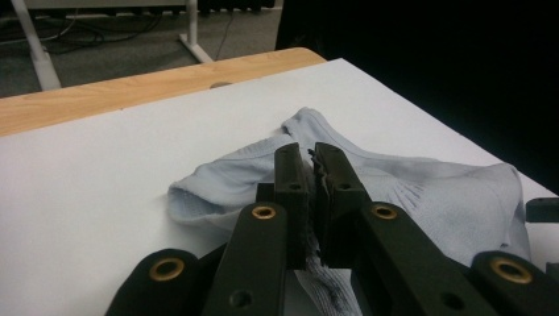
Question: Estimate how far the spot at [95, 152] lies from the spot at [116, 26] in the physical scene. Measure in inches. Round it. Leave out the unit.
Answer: 74

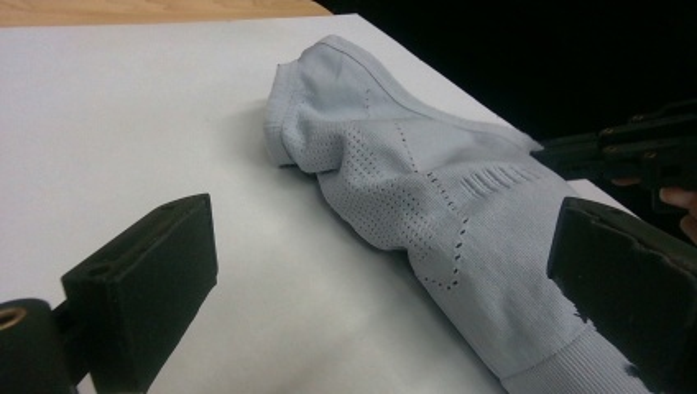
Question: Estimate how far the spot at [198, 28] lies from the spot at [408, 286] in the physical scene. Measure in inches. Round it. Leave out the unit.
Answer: 13

